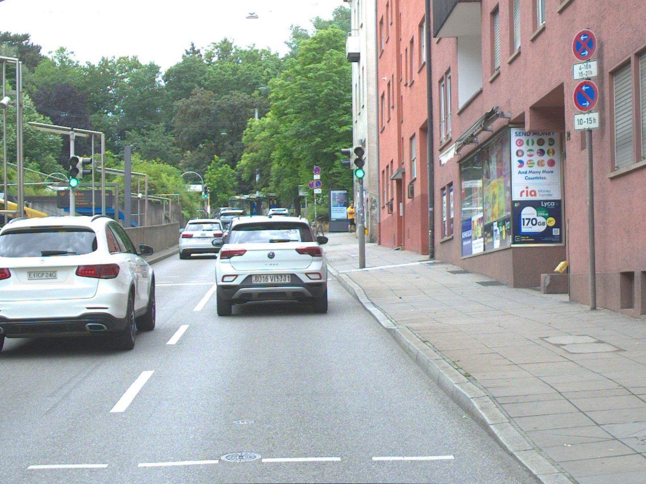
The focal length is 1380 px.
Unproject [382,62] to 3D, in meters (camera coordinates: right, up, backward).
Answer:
(2.59, 7.79, -60.30)

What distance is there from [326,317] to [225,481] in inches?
516

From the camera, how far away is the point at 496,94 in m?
27.9

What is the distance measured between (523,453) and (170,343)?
30.9 feet

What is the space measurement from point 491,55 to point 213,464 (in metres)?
23.9

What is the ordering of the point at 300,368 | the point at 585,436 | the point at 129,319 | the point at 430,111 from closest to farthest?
the point at 585,436
the point at 300,368
the point at 129,319
the point at 430,111

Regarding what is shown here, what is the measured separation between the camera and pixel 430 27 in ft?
132

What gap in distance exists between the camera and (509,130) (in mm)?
26413

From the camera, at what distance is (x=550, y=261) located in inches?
978

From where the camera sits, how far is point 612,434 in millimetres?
9354

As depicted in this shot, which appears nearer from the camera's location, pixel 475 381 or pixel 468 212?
pixel 475 381

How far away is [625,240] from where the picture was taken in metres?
17.7

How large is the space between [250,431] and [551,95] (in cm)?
1328

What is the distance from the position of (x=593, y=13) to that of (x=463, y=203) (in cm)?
1484

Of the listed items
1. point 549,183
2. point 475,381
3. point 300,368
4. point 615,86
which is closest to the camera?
point 475,381

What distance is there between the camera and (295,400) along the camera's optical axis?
12157 millimetres

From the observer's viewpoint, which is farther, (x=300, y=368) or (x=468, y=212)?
(x=468, y=212)

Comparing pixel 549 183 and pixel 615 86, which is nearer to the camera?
pixel 615 86

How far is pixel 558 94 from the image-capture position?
21.8 metres

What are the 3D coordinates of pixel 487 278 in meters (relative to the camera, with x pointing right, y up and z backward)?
(3.31, -0.74, -27.91)

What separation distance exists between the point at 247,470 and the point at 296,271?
12.1 meters

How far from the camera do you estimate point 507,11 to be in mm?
26756

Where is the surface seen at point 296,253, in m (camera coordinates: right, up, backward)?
(-0.39, -0.17, -20.85)
